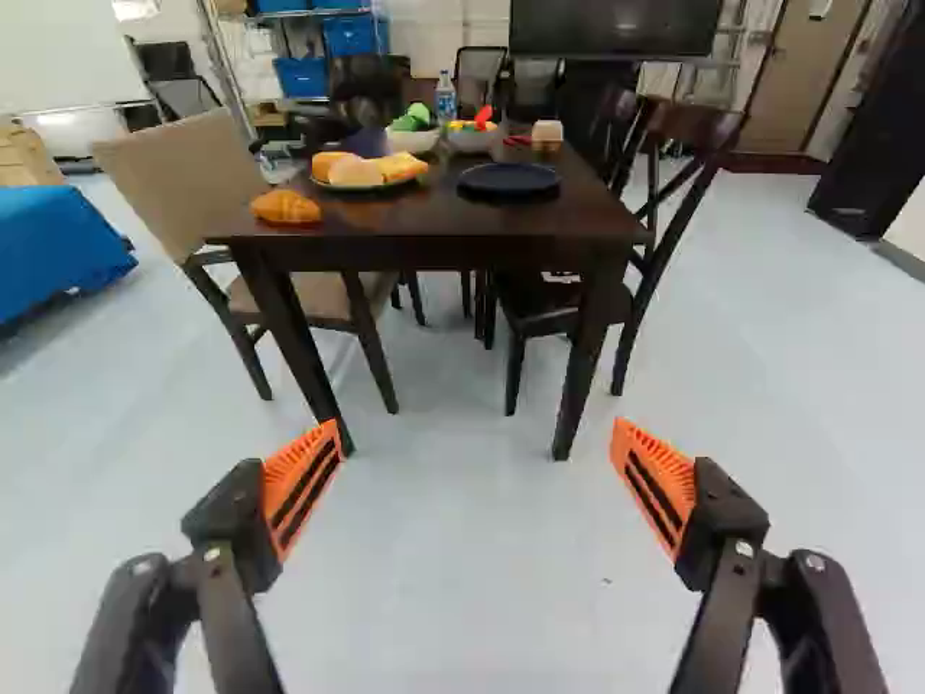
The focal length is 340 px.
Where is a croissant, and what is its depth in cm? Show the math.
Location: (286, 207)
Opposite edges: (250, 206), (317, 206)
Apparent size = 317 - 250 = 67 px
Real size ~ 12.1 cm
Depth = focal length * real size / apparent size = 340 * 12.1 / 67 = 61.4 cm
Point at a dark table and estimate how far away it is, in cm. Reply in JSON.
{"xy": [432, 216], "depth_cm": 66.6}
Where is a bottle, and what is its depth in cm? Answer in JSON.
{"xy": [444, 99], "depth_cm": 108.8}
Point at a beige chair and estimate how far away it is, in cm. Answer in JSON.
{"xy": [190, 181], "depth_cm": 85.9}
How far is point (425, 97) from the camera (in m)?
1.501
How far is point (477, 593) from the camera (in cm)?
81.3
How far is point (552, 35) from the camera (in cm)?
299.2
